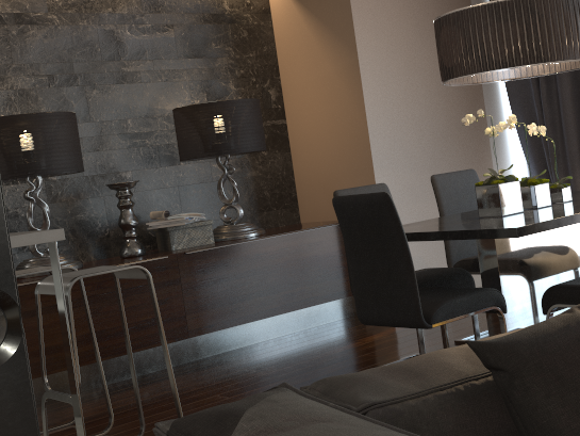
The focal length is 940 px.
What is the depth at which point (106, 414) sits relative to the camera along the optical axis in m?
4.99

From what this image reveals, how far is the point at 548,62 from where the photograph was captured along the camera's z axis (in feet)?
13.1

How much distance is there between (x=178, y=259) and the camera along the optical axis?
5.99 metres

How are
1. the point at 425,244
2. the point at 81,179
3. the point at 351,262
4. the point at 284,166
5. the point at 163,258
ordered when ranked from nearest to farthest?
1. the point at 351,262
2. the point at 163,258
3. the point at 81,179
4. the point at 425,244
5. the point at 284,166

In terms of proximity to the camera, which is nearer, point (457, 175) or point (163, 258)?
point (457, 175)

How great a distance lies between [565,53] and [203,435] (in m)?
2.96

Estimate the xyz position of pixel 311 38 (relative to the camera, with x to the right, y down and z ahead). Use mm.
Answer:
(160, -1319, 6929)

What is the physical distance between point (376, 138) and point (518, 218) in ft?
8.89

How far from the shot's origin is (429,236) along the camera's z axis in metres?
3.95

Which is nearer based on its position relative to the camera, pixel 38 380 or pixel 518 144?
pixel 38 380

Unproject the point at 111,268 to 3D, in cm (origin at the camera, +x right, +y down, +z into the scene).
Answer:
(-72, 20, 401)

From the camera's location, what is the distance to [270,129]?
7252 millimetres

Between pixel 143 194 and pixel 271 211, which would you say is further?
pixel 271 211

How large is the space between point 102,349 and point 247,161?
2.00 metres

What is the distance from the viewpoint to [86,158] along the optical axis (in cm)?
644

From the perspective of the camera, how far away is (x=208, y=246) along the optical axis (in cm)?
618

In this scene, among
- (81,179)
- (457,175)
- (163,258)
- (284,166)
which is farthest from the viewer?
(284,166)

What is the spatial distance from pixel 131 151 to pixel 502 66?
3.27m

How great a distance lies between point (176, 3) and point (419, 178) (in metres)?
2.15

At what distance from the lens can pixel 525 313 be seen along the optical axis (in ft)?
13.8

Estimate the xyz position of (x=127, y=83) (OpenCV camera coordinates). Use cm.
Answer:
(-109, -92, 662)

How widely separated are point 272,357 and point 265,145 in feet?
5.21

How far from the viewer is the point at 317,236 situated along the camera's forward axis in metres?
6.59
